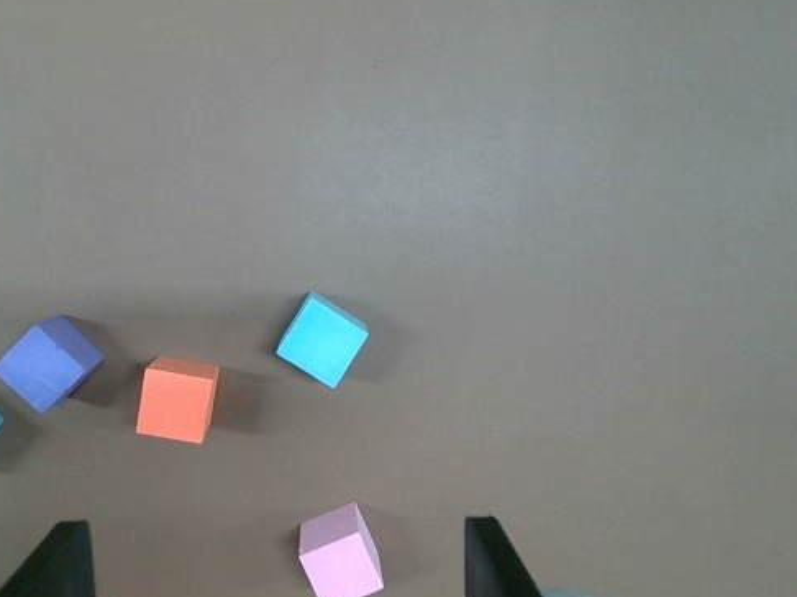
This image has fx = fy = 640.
[request] If the orange block @ (177, 396) were moved to the opposite side of the gripper, would it then be to the left of the gripper from the camera's view?
[reply] no
[request] If the orange block @ (177, 396) were shoved straight away from the purple block @ (338, 548), which way would it slide in the camera's view, right or left?
[reply] left
